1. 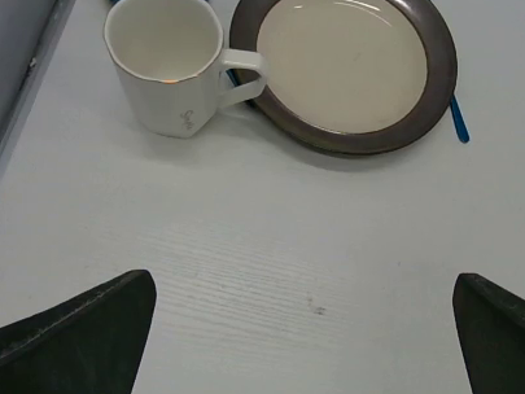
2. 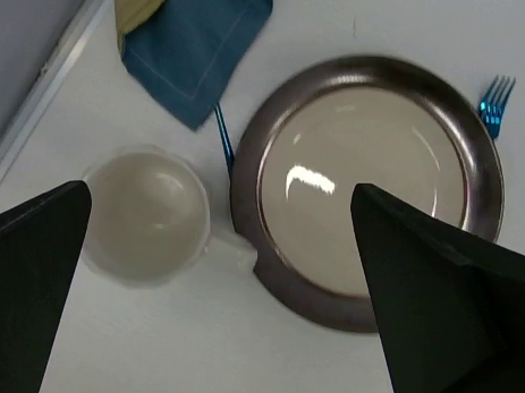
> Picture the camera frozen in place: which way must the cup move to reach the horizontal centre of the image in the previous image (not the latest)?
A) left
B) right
B) right
